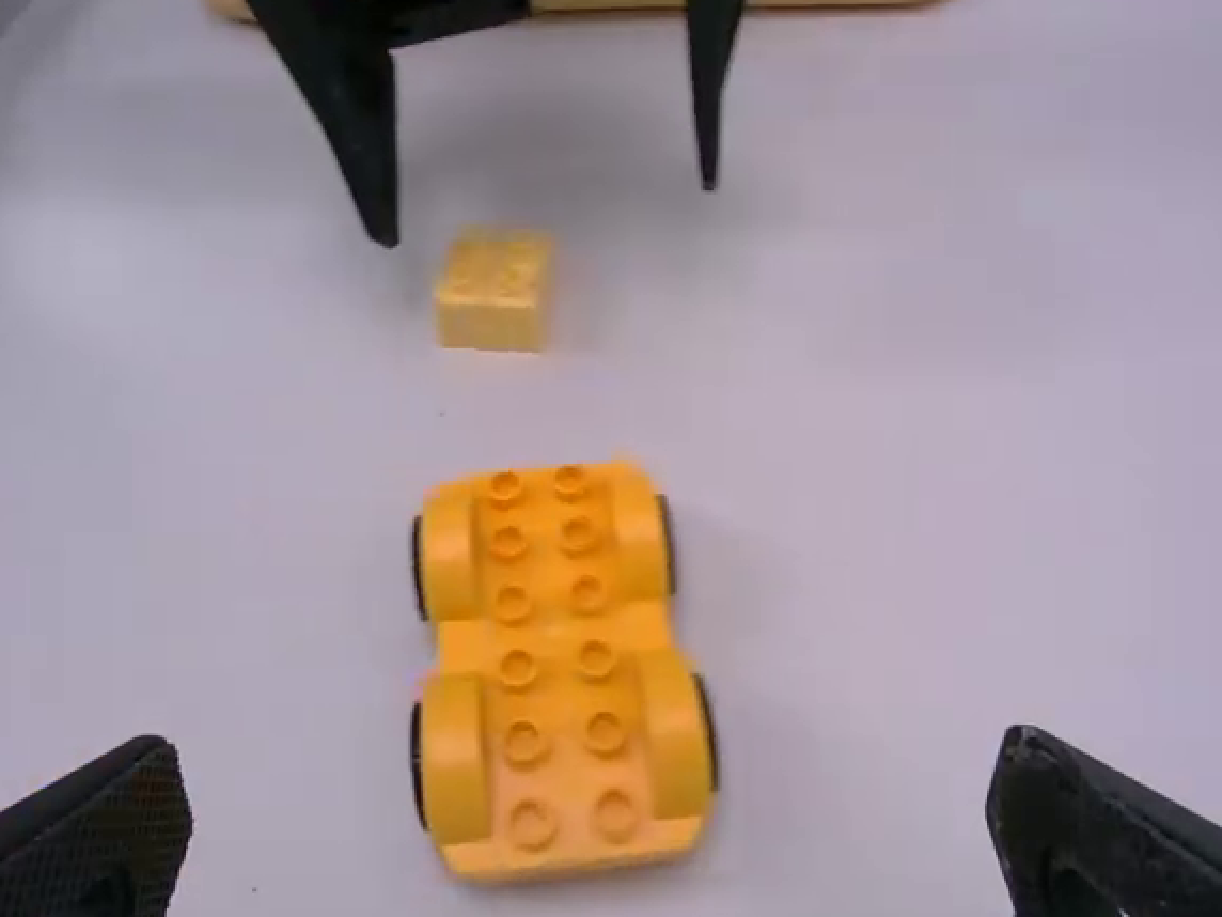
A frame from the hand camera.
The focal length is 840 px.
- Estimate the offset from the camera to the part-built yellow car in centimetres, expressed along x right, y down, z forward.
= (-0.4, 5.1, 17.3)
